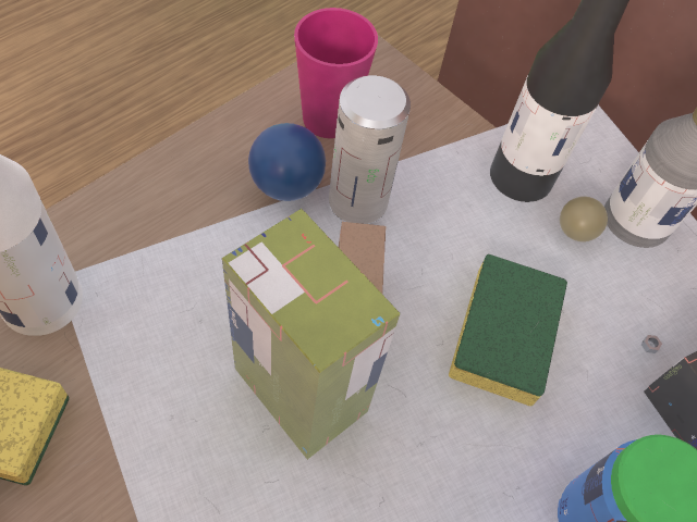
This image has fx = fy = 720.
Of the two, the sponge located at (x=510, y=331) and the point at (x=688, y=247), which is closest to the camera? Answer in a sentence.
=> Between the sponge located at (x=510, y=331) and the point at (x=688, y=247), the one that comes first in depth is the sponge located at (x=510, y=331).
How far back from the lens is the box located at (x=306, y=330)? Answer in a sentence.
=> Along the camera's viewing axis, the box located at (x=306, y=330) is 396 mm out.
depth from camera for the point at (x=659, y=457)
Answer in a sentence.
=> In this image, the depth of the point at (x=659, y=457) is roughly 440 mm.
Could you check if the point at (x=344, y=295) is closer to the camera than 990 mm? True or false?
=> true
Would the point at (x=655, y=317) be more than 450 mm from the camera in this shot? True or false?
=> true
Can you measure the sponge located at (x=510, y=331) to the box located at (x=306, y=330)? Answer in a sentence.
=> The distance from the sponge located at (x=510, y=331) to the box located at (x=306, y=330) is 225 mm.
